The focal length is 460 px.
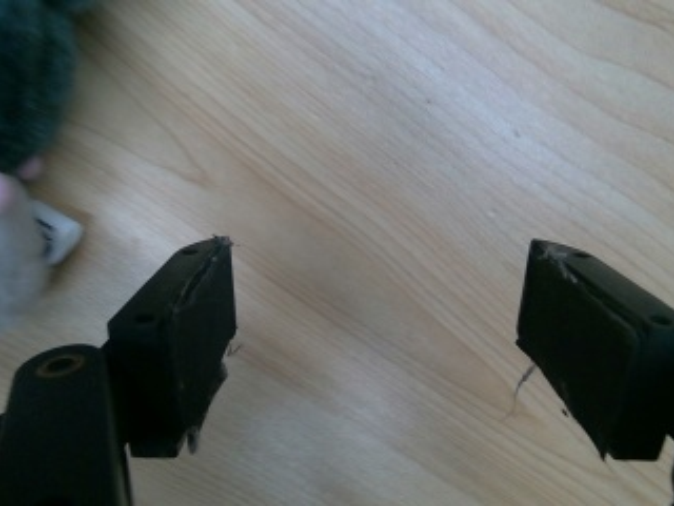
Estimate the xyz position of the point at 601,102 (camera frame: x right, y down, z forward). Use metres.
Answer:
(0.092, -0.053, 0.158)

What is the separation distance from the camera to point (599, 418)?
7.5 centimetres

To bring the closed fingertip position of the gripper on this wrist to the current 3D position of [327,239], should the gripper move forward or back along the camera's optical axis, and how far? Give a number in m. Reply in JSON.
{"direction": "forward", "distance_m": 0.040}

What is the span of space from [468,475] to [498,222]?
98mm

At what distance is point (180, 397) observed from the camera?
2.81 inches

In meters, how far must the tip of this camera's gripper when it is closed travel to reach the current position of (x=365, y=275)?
0.044

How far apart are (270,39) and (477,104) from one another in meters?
0.070

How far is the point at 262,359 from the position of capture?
15.6cm

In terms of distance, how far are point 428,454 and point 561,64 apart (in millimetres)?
147

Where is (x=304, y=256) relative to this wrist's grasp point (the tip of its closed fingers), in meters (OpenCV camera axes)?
(-0.020, -0.007, 0.040)

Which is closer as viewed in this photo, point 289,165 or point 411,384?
point 289,165

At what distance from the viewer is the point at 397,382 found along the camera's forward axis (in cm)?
16.5

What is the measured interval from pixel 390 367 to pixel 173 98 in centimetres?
11.4

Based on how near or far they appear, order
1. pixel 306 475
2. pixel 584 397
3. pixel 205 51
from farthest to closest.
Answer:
pixel 306 475 → pixel 205 51 → pixel 584 397

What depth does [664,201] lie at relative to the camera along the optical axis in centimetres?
16.9

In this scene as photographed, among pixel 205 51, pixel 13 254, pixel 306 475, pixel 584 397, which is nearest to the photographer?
pixel 584 397

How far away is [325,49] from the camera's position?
5.57 inches

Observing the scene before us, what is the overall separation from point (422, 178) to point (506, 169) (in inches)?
1.20

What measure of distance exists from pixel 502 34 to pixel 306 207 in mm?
86

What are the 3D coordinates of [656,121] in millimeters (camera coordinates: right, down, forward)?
(115, -47, 163)

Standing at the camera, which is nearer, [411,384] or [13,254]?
[13,254]

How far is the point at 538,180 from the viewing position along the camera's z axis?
16.0 centimetres

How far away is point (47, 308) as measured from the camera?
0.467 feet

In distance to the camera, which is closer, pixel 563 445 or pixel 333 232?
pixel 333 232

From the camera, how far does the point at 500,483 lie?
0.178 m

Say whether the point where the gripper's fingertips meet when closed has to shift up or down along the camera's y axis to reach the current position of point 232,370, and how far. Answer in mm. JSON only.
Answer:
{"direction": "down", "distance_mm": 31}

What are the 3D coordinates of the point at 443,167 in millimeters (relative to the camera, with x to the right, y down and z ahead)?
(36, -29, 154)
